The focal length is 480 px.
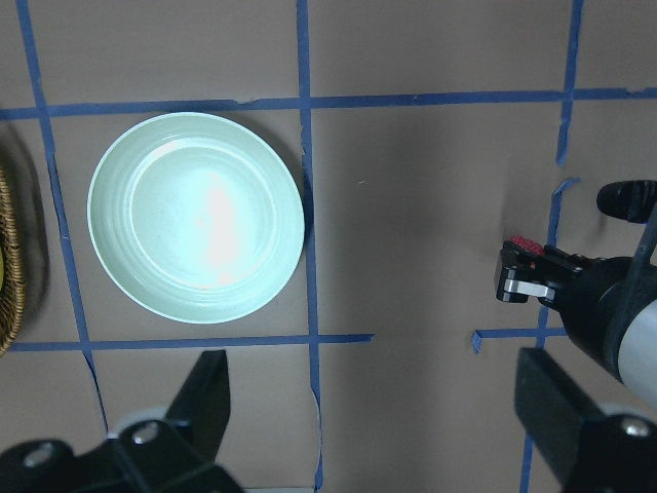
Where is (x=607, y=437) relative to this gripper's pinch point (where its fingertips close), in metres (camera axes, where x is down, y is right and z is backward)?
(0.001, 0.045, 0.060)

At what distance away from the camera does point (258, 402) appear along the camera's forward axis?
0.526m

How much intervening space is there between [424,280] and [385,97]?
18.4 centimetres

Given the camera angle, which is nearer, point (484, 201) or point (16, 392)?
point (484, 201)

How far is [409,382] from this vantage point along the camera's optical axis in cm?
52.2

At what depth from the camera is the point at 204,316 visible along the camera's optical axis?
473 millimetres

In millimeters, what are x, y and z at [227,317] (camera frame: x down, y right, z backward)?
(72, -108, -472)

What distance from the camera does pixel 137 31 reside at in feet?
1.368

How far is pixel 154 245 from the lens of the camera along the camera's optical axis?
46.6 cm

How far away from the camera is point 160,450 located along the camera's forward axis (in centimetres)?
9.4

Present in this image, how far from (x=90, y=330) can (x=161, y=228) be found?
141 mm

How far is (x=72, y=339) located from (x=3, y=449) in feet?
0.561

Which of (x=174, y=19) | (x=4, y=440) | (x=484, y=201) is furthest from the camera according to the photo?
(x=4, y=440)

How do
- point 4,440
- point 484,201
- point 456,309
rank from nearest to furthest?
point 484,201
point 456,309
point 4,440

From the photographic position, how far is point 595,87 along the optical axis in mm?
435

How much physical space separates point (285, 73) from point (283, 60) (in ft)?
0.037

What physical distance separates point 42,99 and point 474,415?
21.20 inches

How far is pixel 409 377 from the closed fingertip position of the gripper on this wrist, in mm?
381

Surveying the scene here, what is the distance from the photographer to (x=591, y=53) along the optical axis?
0.427 metres

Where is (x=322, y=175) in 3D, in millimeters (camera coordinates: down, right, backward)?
(-66, -13, -455)

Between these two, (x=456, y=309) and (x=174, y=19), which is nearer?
(x=174, y=19)

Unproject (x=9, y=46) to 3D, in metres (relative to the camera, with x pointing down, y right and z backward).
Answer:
(-0.174, -0.288, -0.419)

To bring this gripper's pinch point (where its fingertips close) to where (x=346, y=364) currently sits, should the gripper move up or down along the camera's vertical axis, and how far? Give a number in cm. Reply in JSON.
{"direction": "down", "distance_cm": 8.9}

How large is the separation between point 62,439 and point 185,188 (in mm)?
330

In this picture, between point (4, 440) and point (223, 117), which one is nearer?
point (223, 117)

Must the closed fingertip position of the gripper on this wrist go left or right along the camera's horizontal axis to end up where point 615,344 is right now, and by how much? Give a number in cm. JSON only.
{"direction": "right", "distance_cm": 15.3}

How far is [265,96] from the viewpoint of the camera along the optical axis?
1.423 feet
